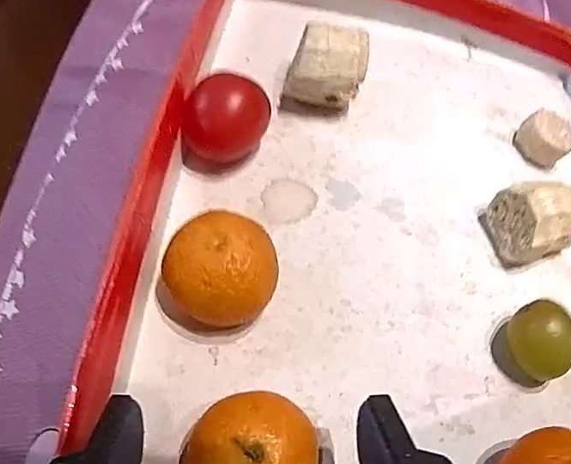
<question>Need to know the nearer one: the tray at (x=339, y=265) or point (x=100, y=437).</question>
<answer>point (x=100, y=437)</answer>
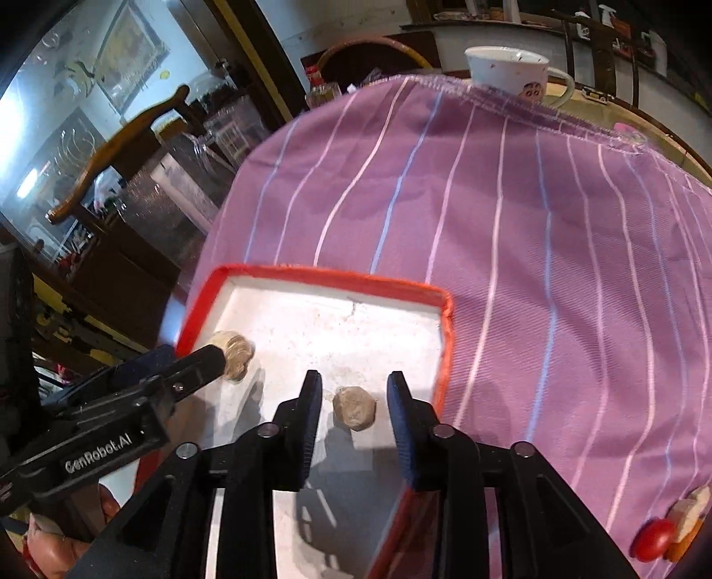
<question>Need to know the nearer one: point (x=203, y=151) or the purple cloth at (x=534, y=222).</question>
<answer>the purple cloth at (x=534, y=222)</answer>
